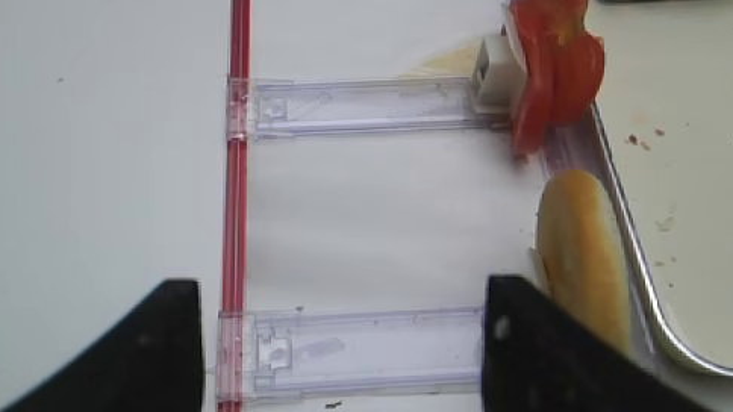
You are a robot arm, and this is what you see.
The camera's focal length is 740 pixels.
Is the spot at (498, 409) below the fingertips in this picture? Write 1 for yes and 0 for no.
1
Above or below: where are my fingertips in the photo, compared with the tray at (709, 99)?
below
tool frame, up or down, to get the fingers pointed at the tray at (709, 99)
down
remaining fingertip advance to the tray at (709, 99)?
28.7 cm
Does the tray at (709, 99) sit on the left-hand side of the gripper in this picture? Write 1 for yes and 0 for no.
0
